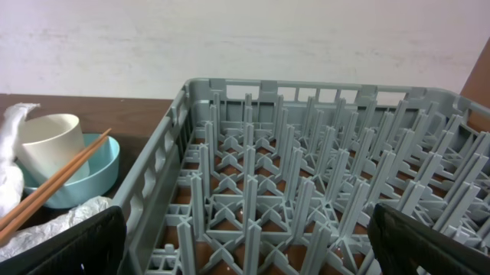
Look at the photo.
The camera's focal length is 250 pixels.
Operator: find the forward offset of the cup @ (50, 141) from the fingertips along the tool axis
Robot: 0.172 m.
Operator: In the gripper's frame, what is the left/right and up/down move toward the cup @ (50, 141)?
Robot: Left: 0.214 m, down: 0.047 m.
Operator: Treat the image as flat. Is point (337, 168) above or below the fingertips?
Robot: Above.
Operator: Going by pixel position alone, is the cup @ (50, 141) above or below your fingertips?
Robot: Above.
